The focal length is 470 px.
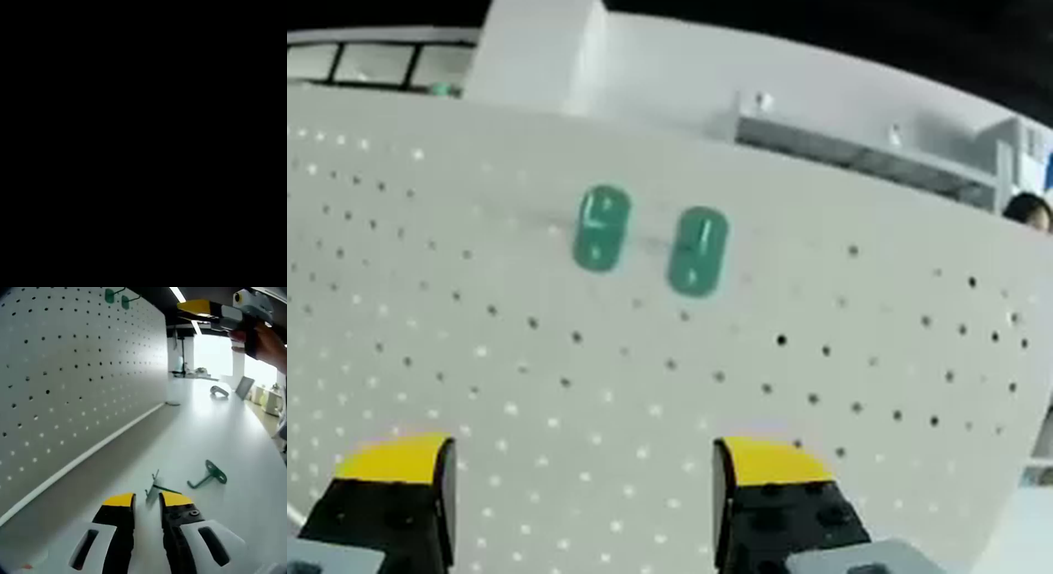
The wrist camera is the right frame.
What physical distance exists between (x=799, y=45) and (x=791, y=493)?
2.990 metres

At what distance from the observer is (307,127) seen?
0.262 m

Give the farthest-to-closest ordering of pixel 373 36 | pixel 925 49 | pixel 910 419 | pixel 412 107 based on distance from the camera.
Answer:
pixel 373 36, pixel 925 49, pixel 412 107, pixel 910 419

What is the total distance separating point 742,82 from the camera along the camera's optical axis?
8.470ft

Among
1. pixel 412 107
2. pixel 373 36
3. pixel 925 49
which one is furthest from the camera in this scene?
pixel 373 36

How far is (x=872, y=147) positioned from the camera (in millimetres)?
2108

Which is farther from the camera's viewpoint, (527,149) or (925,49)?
(925,49)

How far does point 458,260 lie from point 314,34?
4910 mm

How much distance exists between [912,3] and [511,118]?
263.4cm

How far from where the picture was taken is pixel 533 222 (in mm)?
244

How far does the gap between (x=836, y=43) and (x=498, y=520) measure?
296.1 cm

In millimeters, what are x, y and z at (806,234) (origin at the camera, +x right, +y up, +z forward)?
(69, 25, 230)

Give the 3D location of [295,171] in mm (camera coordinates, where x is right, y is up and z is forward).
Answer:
(-283, 80, 264)

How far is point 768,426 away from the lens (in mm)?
236

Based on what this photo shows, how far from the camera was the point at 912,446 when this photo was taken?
228mm

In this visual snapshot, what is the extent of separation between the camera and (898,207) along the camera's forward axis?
22.5 centimetres

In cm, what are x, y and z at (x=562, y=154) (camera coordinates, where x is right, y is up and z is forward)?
(-5.7, 7.2, 24.1)

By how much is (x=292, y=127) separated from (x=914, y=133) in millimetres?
2994

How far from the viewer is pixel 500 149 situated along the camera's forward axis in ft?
0.804

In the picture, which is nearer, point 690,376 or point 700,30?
point 690,376

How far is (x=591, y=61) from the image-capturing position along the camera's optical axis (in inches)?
101.40

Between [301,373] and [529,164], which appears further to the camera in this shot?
[301,373]

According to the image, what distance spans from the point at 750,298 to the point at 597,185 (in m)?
0.098
